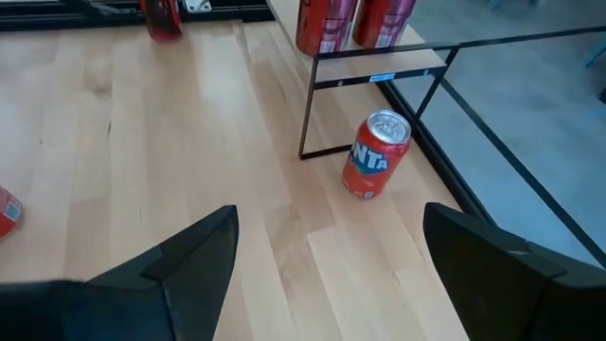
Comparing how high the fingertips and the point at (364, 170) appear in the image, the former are lower.
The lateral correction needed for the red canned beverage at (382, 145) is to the right.
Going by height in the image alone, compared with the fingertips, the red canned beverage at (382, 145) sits higher.
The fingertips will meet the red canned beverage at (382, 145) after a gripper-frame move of 8.2 cm right, 4.3 cm down and 25.2 cm forward.
